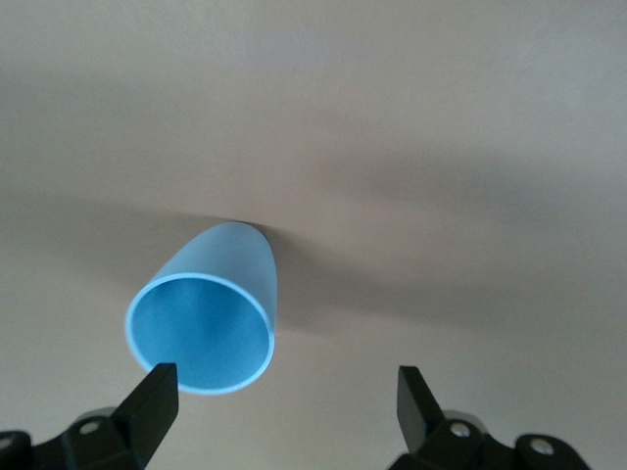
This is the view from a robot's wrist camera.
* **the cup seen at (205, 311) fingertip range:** 12 cm.
